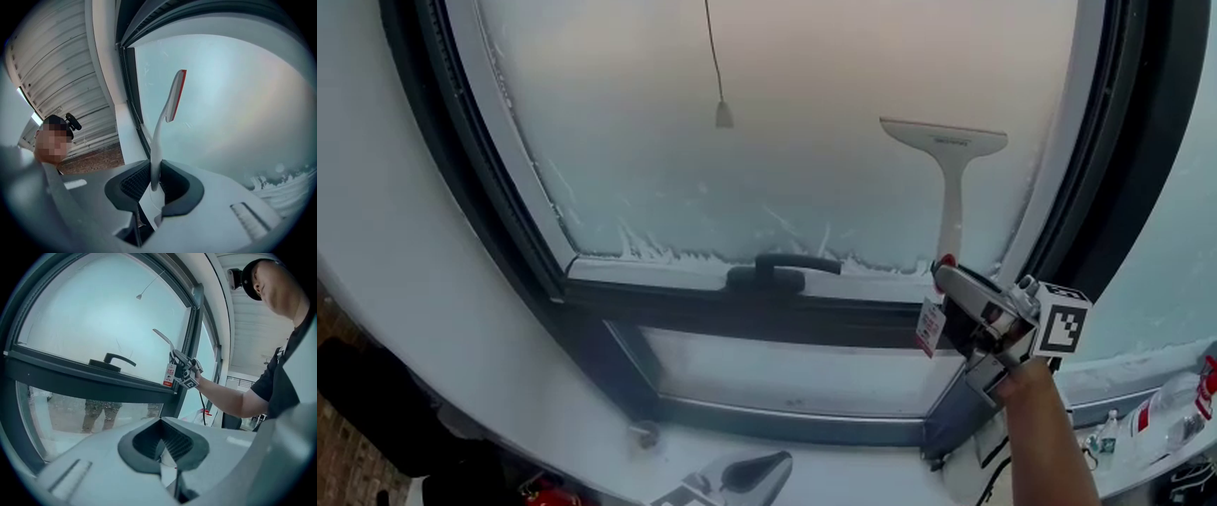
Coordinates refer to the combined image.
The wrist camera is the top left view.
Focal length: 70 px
How much distance separates the camera from the red-edged blade near [174, 96] in mm?
102mm
Check whether the point at [197, 156] lies at a greater depth than the point at [207, 158]. Write 1 for yes and 0 for no.
1
closest to cam between the point at [104, 140] and the point at [122, 106]?
the point at [122, 106]
What is the depth value of the point at [202, 68] in mm?
97mm
Depth reading at the point at [94, 153] in mm?
1570mm
I'd like the distance from the camera to the point at [154, 108]. Report lengths in mm.
392mm
Could you tell me how far apart the point at [104, 140] and the red-edged blade near [174, 96] really are in mm?
2039mm
